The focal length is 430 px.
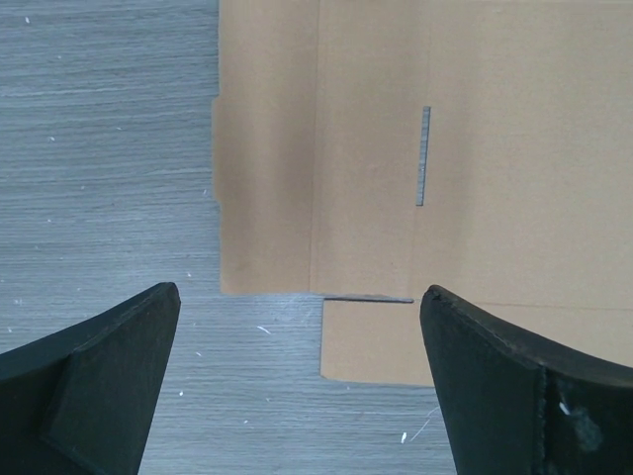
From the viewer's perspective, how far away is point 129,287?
0.923ft

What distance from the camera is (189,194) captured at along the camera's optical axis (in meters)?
0.270

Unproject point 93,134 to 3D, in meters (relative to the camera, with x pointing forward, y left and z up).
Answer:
(0.264, 0.140, 0.065)

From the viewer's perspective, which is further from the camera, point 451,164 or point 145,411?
point 451,164

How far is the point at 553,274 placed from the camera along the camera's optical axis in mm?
274

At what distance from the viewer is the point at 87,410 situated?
0.285ft

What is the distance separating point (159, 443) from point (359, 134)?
0.842 ft

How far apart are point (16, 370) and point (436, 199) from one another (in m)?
0.237

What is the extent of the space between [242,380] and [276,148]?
6.21 inches

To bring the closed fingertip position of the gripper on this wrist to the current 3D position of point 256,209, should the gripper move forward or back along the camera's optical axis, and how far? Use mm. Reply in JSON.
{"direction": "forward", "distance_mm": 121}

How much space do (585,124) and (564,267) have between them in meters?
0.088

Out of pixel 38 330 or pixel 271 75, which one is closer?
pixel 271 75

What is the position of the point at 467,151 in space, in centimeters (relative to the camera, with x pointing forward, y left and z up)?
(26.2, -9.1, 5.2)

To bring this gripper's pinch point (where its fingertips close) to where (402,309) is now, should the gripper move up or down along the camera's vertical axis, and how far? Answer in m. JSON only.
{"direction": "down", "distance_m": 0.027}

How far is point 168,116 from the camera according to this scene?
261 millimetres

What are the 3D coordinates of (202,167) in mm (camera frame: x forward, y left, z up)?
(267, 72, 44)

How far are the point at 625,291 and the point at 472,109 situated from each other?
153 millimetres

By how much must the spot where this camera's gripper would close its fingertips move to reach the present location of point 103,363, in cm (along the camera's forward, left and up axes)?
(-5.5, 4.1, -0.8)

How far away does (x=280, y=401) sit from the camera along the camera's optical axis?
0.964ft

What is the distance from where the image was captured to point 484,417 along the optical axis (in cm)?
9.8

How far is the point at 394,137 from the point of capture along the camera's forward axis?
0.261 meters

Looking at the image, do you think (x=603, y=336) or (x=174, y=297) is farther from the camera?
(x=603, y=336)

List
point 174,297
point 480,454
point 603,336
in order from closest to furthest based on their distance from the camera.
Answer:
point 480,454
point 174,297
point 603,336

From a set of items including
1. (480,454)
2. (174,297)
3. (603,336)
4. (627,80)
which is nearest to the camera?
(480,454)

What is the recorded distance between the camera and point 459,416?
4.46 inches

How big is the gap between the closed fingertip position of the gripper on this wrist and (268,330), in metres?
0.144

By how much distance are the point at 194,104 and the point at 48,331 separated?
0.185 m
